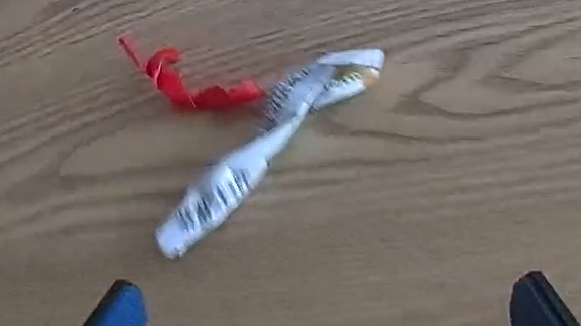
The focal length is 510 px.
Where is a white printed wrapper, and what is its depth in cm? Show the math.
Pixel: (335, 76)
Endpoints: (156, 240), (361, 49)
Span in pixels = √((361 − 156)² + (240 − 49)²) = 280 px
Actual span ≈ 10.8 cm
Distance = focal length × actual span / span in pixels = 510 × 10.8 / 280 = 19.7 cm
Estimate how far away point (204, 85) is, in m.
0.232
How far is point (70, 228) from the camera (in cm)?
20.1
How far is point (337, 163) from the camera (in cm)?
19.6
